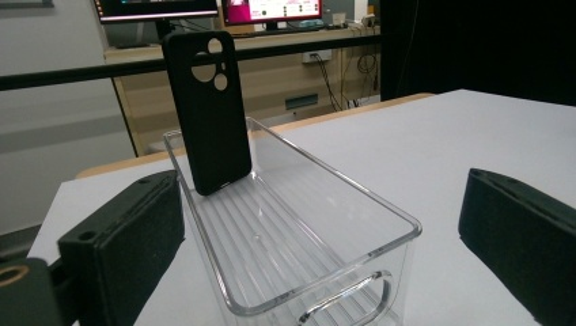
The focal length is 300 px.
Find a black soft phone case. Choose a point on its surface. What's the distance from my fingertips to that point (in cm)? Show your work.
Where the fingertips would meet: pixel (314, 182), depth ≈ 11.4 cm
Black soft phone case: pixel (207, 94), depth ≈ 30.2 cm
Ahead = object depth - fingertip depth = 30.2 - 11.4 = 18.8 cm
Right of the fingertips ≈ -9.4 cm
Down from the fingertips ≈ -7.8 cm
Straight-line distance = √(ahead² + right² + down²) = √(18.8² + (-9.4)² + (-7.8)²) = 22.4 cm
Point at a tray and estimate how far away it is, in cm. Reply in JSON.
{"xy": [304, 239], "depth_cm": 25.4}
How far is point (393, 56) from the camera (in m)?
1.476
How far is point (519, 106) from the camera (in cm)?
53.7
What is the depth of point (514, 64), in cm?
109.5
